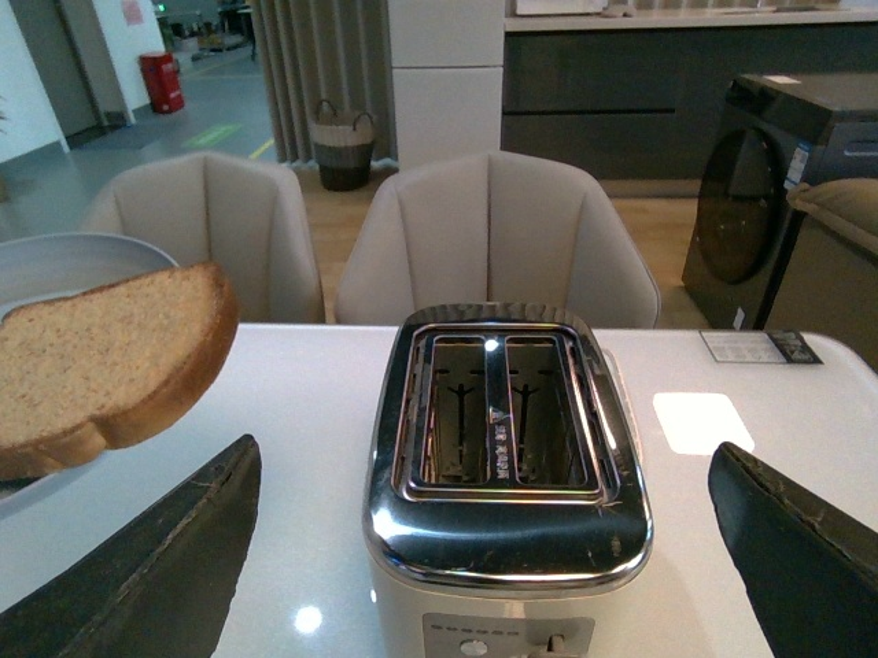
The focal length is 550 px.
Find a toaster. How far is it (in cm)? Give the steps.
Position in the image: (508, 520)
Opposite edges: (366, 481), (642, 481)
Size in the image = 642 - 366 = 276 px
Physical size ≈ 15.1 cm
Distance = focal length × physical size / size in the image = 550 × 15.1 / 276 = 30.1 cm
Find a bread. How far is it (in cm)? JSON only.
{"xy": [104, 366], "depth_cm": 22.9}
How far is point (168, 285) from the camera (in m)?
0.274
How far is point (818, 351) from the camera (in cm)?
72.2
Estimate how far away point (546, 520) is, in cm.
27.5
